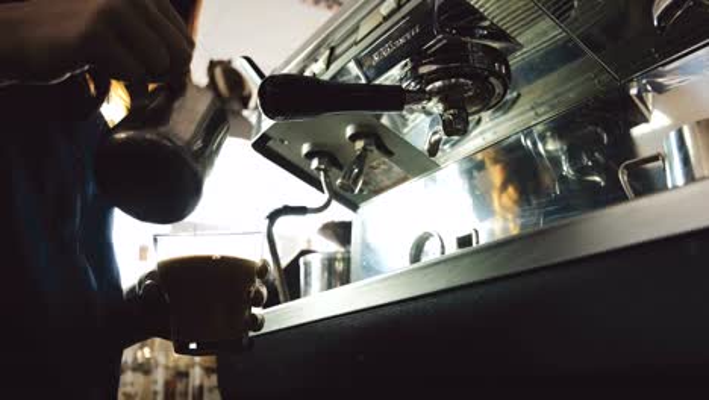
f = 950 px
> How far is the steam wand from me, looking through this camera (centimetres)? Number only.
116.1
